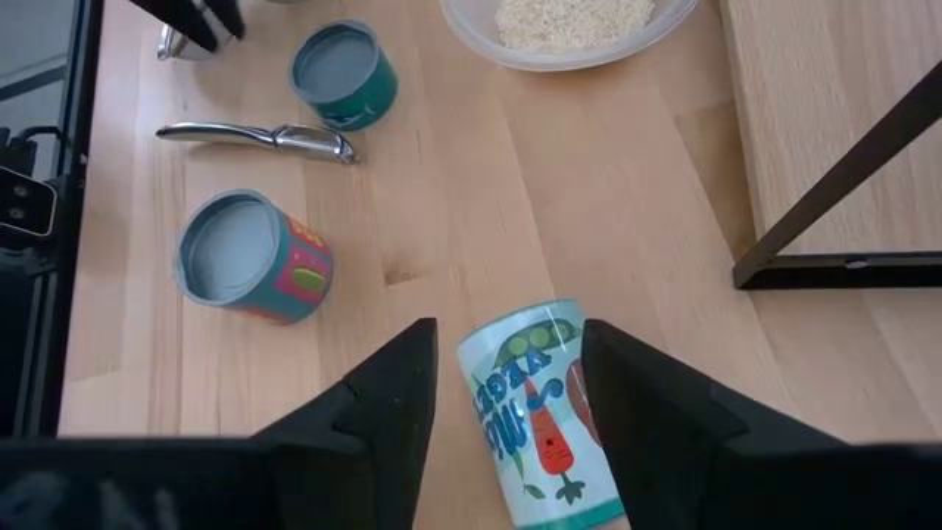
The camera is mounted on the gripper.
Q: The green-labelled can located at 342,74 is where the carrot-and-pea can located at 518,355 needs to go. Does it have to move closer to the camera or farther from the camera?
A: Farther
Q: Compared to the carrot-and-pea can located at 518,355, does the green-labelled can located at 342,74 lie to the left or the right in this wrist-camera image?
A: Left
Q: Quick one: the green-labelled can located at 342,74 narrower than 14 centimeters? (yes/no)
A: Yes
Q: To be placed on the carrot-and-pea can located at 518,355, does the green-labelled can located at 342,74 have to go down or up in the frame?
A: Down
